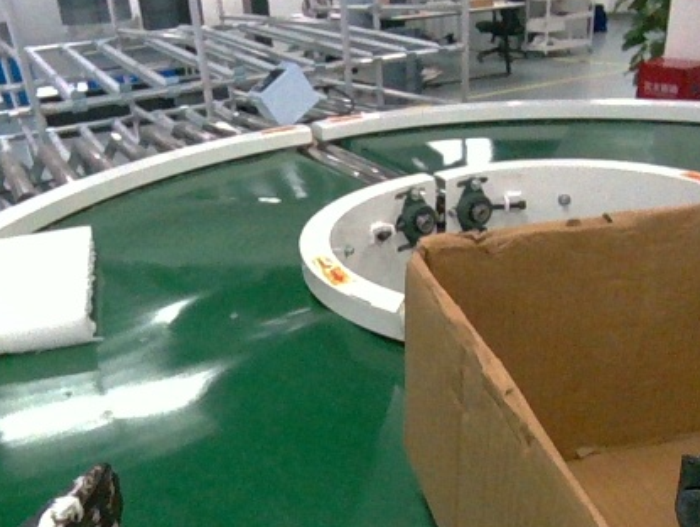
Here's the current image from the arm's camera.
**Question:** quick q: the point at (611, 342) under 120 cm from the cam?
**Answer:** Yes

**Question:** Checking: how far is the point at (306, 176) from my camera right now? A rough figure will do. Answer in a sentence.
**Answer:** The z-distance from the camera to the point at (306, 176) is 132 cm.

**Question:** Ranking the point at (665, 426) and the point at (486, 217) by distance from the camera, which comes out farther? Answer in a sentence.
**Answer:** Of the point at (665, 426) and the point at (486, 217), the more remote from the camera is the point at (486, 217).

**Question:** Not the pixel distance, the real one: how far is the point at (614, 186) from the point at (665, 426)? A rough figure will do. Answer in a sentence.
**Answer:** Between the point at (614, 186) and the point at (665, 426), the distance is 65 cm.

**Question:** So how far is the point at (611, 342) from the point at (306, 176)? A rough figure will do. Answer in a sentence.
**Answer:** distance from the point at (611, 342) to the point at (306, 176) is roughly 91 cm

**Question:** Which has more distance from the camera: the point at (557, 282) or the point at (614, 186)? Answer in a sentence.
**Answer:** Seen from the camera, of the point at (614, 186) and the point at (557, 282) the further one is the point at (614, 186).

